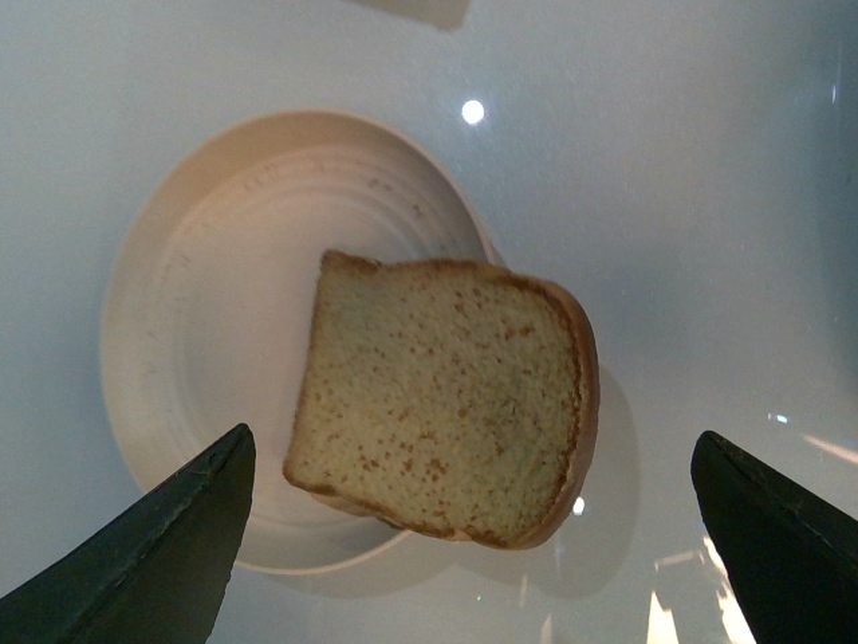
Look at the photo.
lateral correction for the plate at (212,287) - Left.
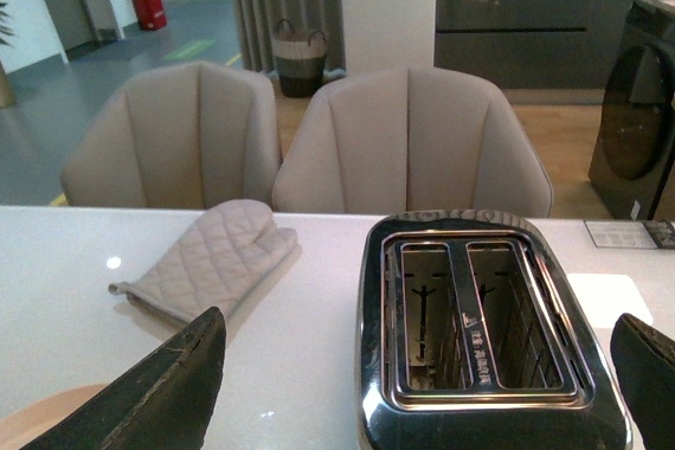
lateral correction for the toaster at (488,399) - Right.
